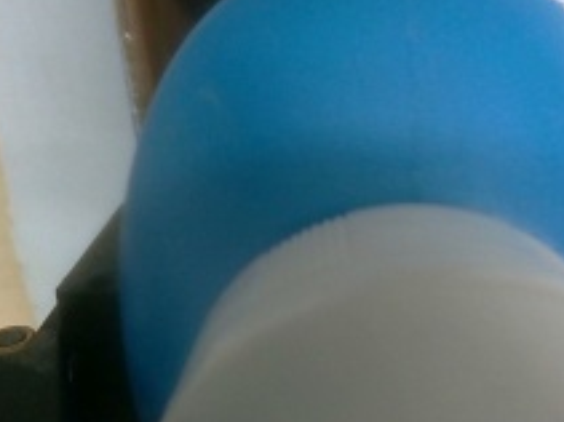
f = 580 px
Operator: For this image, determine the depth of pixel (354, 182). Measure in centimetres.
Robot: I'd estimate 7.9 cm.
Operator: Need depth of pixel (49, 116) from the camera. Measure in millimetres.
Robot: I'd estimate 304 mm.
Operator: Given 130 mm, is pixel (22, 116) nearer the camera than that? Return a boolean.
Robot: false
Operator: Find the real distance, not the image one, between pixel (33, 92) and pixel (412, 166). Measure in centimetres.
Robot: It comes to 27.2 cm.
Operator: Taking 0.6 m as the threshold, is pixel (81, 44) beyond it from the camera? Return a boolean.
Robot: false
